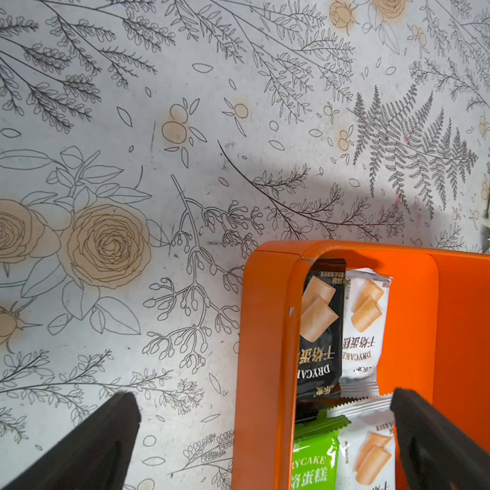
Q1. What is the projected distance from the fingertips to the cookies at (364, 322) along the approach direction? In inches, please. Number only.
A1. 3.2

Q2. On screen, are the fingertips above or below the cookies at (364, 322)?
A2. below

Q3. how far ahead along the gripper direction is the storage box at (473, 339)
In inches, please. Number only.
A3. 3.9

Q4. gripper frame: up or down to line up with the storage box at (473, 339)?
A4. down

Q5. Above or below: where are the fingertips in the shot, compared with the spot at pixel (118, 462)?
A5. above

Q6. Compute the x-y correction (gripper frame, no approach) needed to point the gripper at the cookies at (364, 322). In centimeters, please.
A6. right by 7.3 and down by 4.0

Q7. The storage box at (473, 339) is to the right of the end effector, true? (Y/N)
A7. Y

